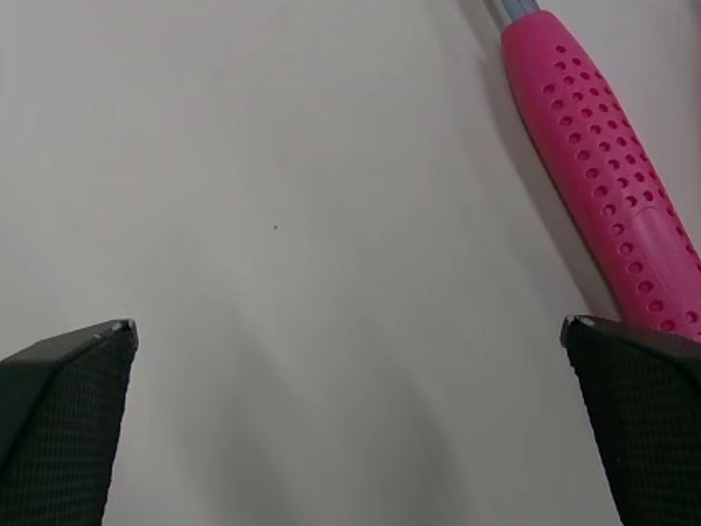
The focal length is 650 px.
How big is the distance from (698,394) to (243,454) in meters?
0.091

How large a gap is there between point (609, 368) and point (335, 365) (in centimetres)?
6.5

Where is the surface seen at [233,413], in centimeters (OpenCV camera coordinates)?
(-2.5, 3.2, 13.7)

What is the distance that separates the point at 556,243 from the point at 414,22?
0.231 ft

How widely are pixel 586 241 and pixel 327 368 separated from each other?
6.8 centimetres

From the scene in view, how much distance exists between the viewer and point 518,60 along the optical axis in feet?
0.541

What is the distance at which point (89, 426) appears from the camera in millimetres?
78

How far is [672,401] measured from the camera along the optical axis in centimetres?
7.6

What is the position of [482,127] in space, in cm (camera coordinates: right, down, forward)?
(3.4, -3.5, 17.1)

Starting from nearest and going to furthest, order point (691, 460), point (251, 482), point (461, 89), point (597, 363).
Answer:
1. point (691, 460)
2. point (597, 363)
3. point (251, 482)
4. point (461, 89)

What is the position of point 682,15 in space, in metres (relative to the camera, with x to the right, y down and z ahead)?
(0.095, -0.071, 0.193)

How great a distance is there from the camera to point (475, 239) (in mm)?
164

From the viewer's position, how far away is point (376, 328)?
14.6 centimetres

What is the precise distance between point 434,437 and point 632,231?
64 millimetres

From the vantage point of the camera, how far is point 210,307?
14.5cm

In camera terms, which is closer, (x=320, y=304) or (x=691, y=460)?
(x=691, y=460)

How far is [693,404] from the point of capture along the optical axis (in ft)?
0.235

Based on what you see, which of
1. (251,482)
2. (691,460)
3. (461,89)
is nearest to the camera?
(691,460)

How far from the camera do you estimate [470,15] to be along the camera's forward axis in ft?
0.599

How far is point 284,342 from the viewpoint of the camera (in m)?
0.143

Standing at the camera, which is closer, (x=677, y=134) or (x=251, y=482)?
(x=251, y=482)

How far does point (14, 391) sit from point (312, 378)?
81 mm
